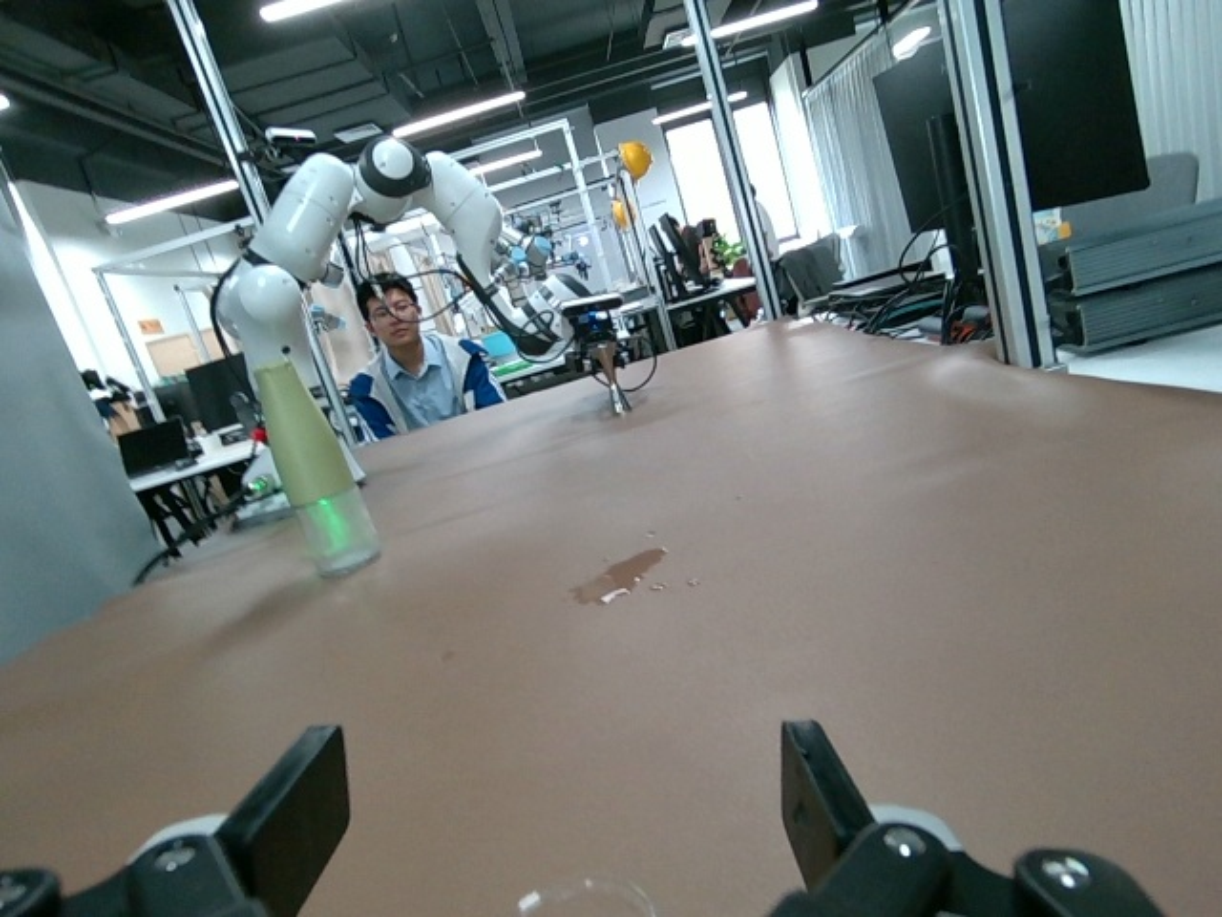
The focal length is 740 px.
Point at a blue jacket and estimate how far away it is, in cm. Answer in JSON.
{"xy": [375, 402], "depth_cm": 227.1}
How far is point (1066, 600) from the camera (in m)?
0.367
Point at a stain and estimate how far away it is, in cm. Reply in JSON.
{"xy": [631, 572], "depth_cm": 57.2}
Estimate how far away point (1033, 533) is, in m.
0.443
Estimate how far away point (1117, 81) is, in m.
0.988
